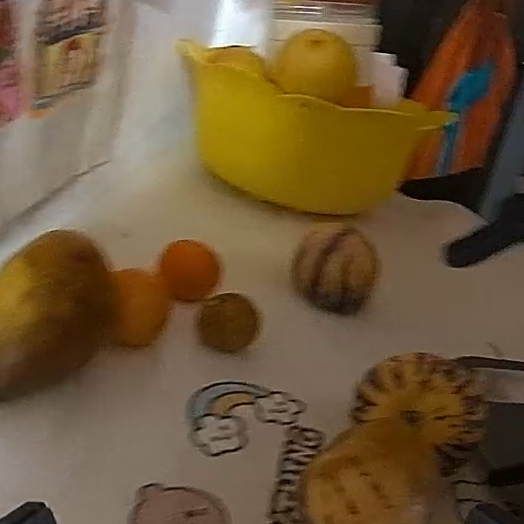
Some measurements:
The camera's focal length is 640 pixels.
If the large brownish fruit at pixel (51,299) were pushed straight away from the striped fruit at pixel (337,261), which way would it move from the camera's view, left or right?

left

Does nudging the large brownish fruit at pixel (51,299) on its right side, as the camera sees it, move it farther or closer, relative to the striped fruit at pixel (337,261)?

farther

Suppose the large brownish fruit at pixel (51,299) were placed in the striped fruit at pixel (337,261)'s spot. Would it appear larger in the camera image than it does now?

no

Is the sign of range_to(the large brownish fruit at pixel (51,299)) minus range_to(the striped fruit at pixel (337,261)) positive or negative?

negative

